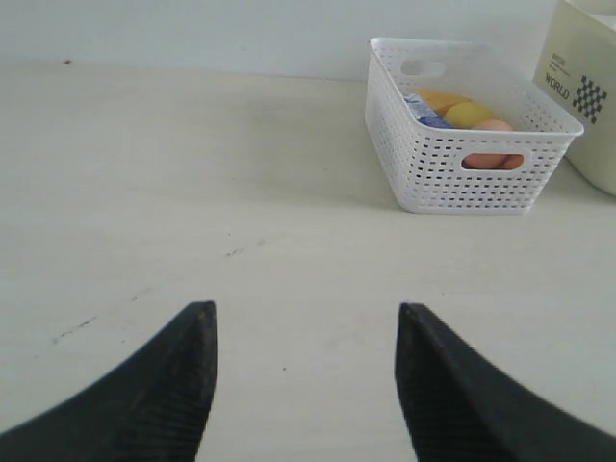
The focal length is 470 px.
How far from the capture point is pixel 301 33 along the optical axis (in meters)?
0.618

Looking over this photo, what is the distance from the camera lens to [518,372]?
305 millimetres

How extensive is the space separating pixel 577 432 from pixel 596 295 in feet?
1.159

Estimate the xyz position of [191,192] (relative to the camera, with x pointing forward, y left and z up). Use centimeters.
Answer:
(42.8, 10.4, 1.5)

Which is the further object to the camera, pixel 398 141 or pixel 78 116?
pixel 78 116

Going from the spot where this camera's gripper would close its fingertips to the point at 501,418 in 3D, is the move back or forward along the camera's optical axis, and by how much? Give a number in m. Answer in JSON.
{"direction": "back", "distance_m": 0.050}

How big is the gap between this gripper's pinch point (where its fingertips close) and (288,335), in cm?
20.2

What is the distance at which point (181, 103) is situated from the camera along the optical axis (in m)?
0.562

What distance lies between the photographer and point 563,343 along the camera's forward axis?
0.327 metres

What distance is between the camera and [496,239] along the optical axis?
16.16 inches

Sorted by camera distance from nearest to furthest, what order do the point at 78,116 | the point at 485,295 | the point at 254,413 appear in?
the point at 254,413 → the point at 485,295 → the point at 78,116

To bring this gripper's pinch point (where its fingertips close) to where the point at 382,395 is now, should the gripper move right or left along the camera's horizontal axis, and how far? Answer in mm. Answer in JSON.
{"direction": "right", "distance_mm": 44}

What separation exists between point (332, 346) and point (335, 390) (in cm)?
3.0

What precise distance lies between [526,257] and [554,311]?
2.22 inches

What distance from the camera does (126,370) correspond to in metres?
0.083

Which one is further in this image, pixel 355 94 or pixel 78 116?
pixel 355 94

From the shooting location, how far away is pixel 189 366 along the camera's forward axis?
0.093 m

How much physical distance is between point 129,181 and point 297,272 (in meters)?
0.186

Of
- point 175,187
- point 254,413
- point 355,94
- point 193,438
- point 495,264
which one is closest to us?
point 193,438

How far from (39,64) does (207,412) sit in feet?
2.105

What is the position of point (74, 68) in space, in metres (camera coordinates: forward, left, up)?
(0.611, 0.296, 0.180)

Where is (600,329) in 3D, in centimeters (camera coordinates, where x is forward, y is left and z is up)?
(33.9, -20.8, -8.5)

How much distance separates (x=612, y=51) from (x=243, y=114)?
37.8 cm

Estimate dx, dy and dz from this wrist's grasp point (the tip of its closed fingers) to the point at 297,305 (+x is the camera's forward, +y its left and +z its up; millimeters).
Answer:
(215, 8, -36)

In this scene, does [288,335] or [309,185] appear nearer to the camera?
[288,335]

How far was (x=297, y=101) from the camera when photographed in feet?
1.953

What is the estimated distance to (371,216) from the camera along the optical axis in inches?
16.61
